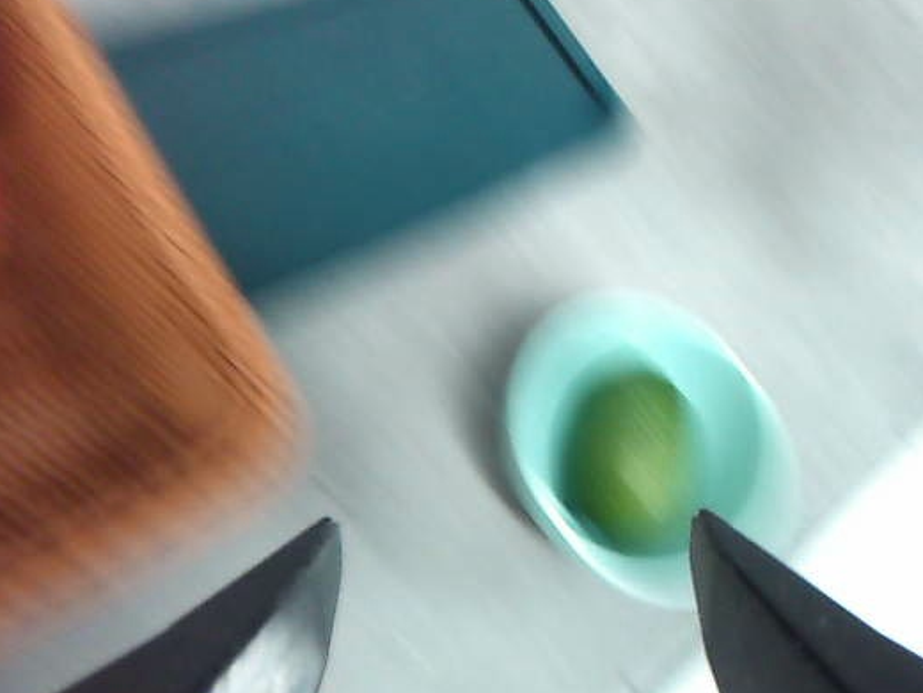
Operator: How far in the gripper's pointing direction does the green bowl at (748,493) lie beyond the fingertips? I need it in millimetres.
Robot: 195 mm
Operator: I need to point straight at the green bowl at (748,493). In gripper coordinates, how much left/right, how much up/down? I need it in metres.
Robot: right 0.097 m, then down 0.109 m
